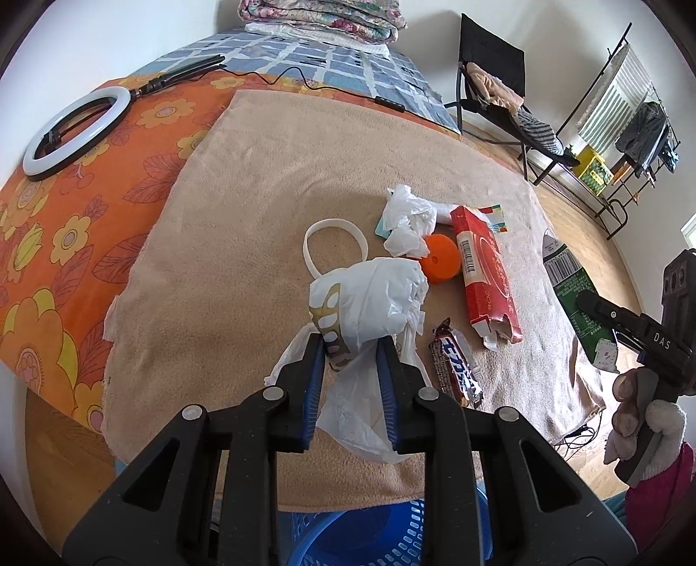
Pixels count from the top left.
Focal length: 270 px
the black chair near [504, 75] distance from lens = 1023 millimeters.
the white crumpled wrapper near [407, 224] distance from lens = 233 millimeters.
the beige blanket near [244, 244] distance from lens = 210 millimeters.
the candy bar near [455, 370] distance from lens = 192 millimeters.
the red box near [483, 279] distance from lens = 229 millimeters.
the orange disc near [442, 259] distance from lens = 235 millimeters.
